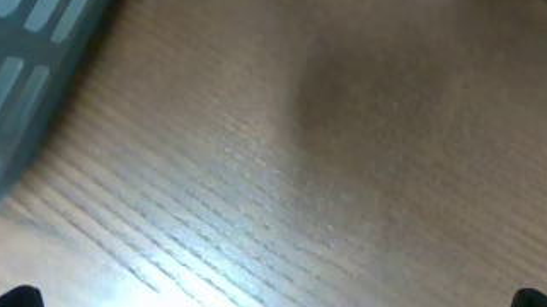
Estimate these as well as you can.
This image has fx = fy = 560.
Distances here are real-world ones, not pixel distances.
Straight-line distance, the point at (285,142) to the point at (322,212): 1.3 inches.
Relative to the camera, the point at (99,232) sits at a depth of 9.5 inches.
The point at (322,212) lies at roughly 9.3 inches from the camera.
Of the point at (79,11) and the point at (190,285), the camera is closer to the point at (79,11).
